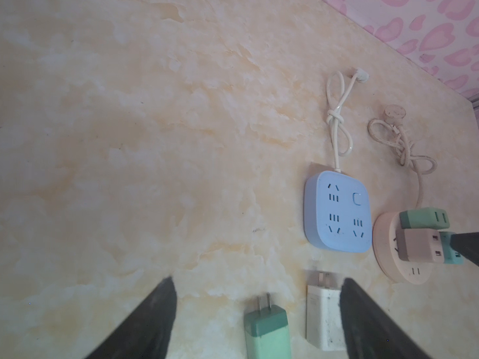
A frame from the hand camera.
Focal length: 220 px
Which way should the wrist camera pan, left or right, to bring the white plug at (322, 317) to the middle of the image?
1. left 2. right
Answer: 2. right
Sweeping your eyes across from the right edge, would the blue socket at (337, 211) be seen after or before the midpoint?
1. before 2. after
Answer: 1. before
If the wrist turned the camera toward the blue socket at (337, 211), would it be turning left or right?
1. left 2. right
Answer: 2. right
